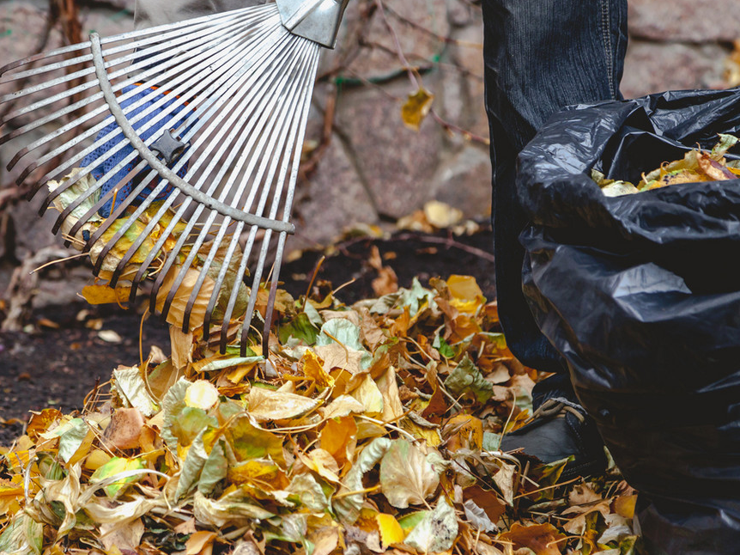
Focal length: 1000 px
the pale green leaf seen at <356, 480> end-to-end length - 8.7cm
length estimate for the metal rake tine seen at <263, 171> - 33.8cm
